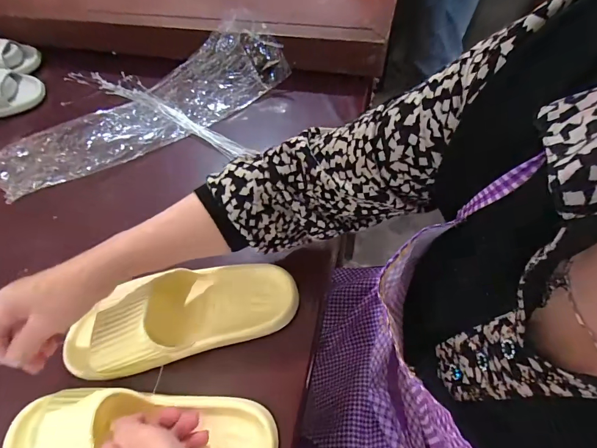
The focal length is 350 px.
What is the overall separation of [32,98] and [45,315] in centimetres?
55.5

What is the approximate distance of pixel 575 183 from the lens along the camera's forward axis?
147 millimetres

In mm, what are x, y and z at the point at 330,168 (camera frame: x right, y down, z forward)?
(28, -49, 307)

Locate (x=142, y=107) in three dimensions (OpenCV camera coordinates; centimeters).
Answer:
(-27.5, -20.6, 61.3)

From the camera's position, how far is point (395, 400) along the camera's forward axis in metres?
0.46

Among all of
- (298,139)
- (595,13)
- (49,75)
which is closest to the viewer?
(595,13)

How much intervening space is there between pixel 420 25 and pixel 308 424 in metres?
1.08

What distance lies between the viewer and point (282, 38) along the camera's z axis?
0.58 m

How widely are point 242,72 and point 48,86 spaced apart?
41.9cm

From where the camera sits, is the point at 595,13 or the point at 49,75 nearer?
the point at 595,13

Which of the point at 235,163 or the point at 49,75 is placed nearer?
the point at 235,163

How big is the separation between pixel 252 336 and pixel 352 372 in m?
0.26

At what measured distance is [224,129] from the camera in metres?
0.60

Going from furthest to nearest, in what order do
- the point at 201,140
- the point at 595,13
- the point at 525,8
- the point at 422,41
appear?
the point at 525,8 → the point at 422,41 → the point at 201,140 → the point at 595,13

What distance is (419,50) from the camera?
3.632 feet

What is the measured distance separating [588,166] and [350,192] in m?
0.17

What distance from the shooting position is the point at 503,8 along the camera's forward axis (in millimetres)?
1307

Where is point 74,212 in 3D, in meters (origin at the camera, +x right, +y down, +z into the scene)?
(-0.342, -0.018, 0.530)

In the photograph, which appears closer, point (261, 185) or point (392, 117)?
point (392, 117)

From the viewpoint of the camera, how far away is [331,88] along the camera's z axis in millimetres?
636

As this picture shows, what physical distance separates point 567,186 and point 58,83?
84.8 centimetres

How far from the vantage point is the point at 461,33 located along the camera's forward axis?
1.13m

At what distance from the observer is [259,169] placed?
0.34 m
